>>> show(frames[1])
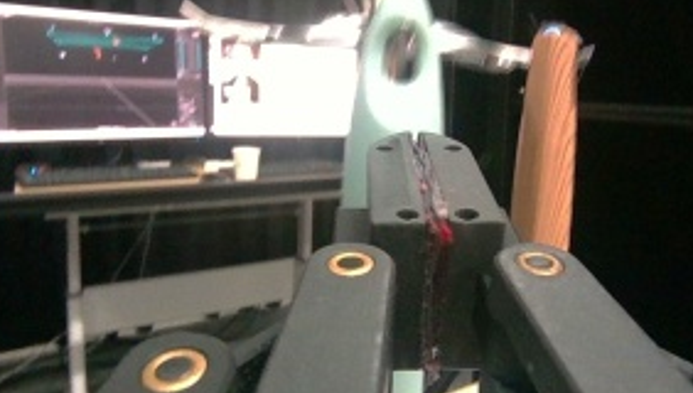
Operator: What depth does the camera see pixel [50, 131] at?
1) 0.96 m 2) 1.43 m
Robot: 2
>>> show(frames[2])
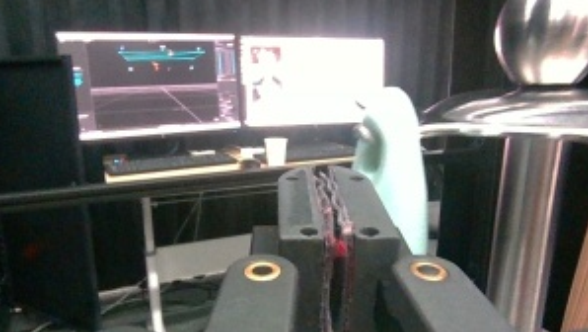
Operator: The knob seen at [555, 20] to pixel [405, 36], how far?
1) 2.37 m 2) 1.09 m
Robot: 1
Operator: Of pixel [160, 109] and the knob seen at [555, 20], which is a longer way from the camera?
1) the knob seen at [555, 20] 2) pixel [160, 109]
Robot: 2
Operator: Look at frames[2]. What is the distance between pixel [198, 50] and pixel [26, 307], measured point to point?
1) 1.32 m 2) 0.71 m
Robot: 1
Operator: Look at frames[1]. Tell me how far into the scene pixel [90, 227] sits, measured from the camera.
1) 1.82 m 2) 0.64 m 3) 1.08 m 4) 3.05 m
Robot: 1
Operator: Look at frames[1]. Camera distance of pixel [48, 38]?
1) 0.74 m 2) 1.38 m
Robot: 2
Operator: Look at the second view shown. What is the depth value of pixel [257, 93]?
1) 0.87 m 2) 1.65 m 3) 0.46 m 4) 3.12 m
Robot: 2
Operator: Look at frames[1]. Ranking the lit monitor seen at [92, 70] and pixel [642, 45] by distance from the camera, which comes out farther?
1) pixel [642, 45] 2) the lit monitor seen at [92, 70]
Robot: 2
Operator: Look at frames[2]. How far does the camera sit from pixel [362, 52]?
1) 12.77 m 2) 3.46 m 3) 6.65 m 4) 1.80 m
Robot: 4
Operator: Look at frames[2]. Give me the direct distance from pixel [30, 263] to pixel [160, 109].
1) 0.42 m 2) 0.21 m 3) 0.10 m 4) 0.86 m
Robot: 4
